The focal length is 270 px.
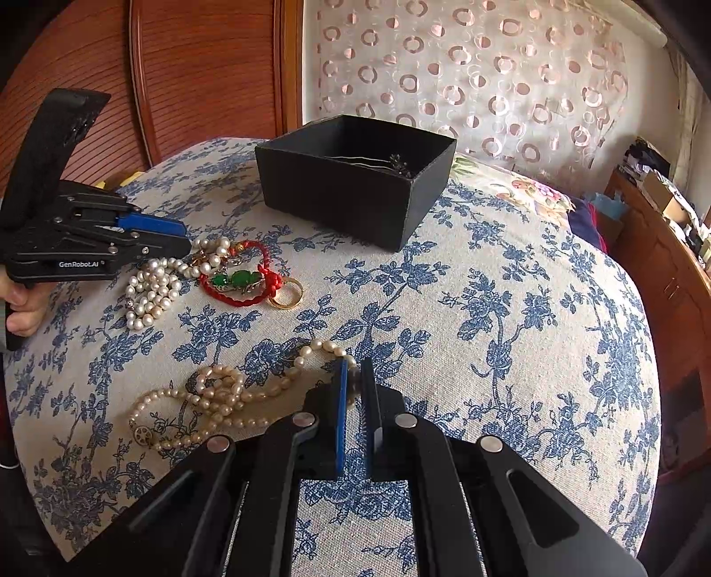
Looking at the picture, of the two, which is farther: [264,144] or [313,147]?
[313,147]

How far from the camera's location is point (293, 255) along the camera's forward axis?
0.183 meters

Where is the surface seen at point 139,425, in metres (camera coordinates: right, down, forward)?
(-0.113, 0.067, 0.100)

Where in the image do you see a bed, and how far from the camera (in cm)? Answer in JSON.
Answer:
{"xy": [511, 310], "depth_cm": 15.8}

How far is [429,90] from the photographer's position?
1.455 m

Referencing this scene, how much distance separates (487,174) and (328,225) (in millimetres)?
1100

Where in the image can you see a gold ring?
(286, 295)

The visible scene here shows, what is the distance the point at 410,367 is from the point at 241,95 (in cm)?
125.5

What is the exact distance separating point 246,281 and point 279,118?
1352 millimetres

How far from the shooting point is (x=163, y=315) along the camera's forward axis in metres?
0.146

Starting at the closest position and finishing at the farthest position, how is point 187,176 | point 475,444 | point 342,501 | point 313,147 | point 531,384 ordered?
1. point 475,444
2. point 342,501
3. point 531,384
4. point 313,147
5. point 187,176

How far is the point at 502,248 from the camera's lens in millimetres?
199

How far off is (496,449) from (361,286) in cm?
12.1

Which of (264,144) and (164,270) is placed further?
(264,144)

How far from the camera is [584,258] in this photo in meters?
0.204

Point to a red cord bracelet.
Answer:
(240,280)

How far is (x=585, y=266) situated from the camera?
0.196m

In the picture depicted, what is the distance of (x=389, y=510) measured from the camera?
88 millimetres

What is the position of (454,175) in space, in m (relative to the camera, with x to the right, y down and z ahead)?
(0.398, -0.488, 0.953)

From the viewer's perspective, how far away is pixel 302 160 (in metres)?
0.167

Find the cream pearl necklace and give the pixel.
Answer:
[213,399]
